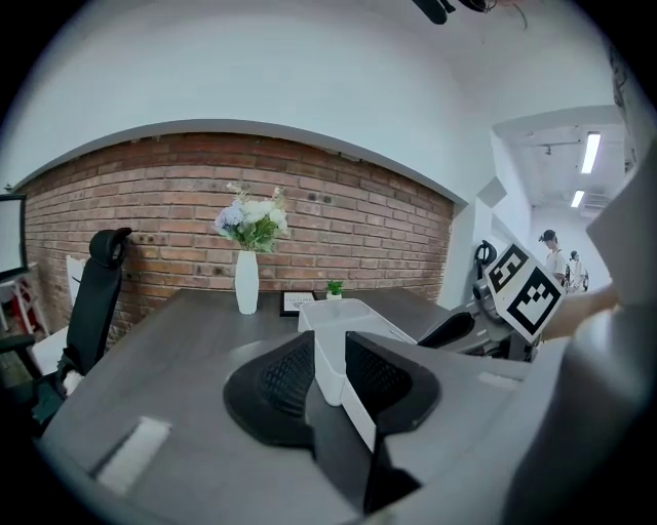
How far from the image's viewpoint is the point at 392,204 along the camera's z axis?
810 millimetres

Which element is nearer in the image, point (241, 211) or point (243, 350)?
point (243, 350)

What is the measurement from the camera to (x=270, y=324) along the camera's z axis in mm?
429

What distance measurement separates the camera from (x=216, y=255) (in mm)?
558

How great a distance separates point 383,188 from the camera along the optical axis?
2.532ft

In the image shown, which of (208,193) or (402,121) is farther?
(402,121)

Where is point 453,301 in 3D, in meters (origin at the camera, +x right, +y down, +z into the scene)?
(0.964, 0.350, 1.012)

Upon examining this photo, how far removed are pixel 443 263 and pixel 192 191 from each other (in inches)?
63.92

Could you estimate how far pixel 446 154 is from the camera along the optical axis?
72.5 cm

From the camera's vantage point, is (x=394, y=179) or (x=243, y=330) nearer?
(x=243, y=330)

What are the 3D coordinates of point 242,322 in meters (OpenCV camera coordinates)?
(-0.265, 0.195, 0.410)

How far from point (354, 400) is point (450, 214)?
135.5 cm

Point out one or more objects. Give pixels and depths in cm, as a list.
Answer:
- box (345, 317): 38.0 cm

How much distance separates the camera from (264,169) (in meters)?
0.56

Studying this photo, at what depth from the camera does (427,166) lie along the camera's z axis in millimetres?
686

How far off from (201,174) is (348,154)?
2.091 ft

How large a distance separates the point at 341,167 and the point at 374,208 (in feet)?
0.87

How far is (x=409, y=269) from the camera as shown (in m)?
0.94
